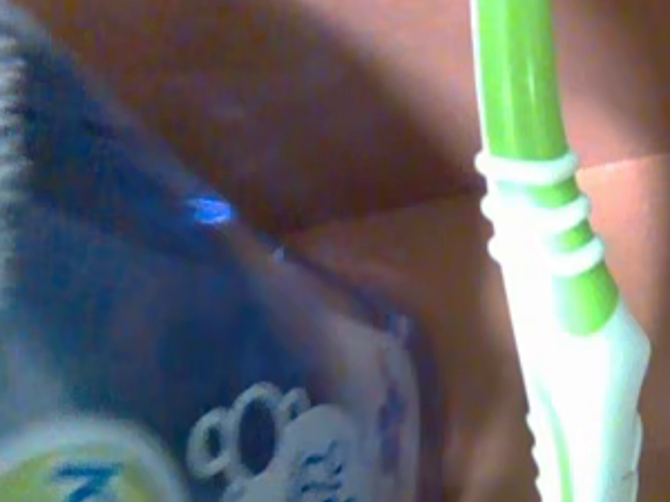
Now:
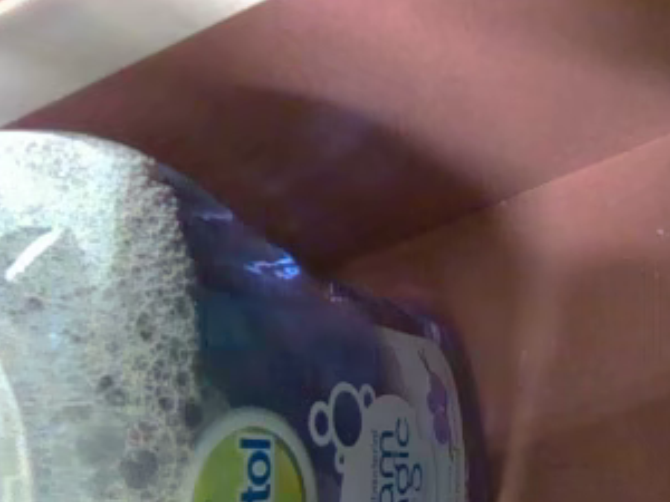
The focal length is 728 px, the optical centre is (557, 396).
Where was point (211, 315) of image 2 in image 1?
[40, 257]
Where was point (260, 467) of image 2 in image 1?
out of view
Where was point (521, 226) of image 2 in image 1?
hidden
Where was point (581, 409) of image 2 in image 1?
hidden
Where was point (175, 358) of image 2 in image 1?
out of view
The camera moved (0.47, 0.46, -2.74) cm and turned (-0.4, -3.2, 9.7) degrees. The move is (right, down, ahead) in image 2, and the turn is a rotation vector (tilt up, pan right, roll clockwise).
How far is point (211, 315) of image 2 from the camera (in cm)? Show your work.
Match in image 1: (40, 257)
Lens distortion: too large to triangulate
Depth by eye ≈ 7.4 cm
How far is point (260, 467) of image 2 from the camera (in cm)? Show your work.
Match in image 1: out of view, so can't triangulate
Depth by eye ≈ 7.8 cm
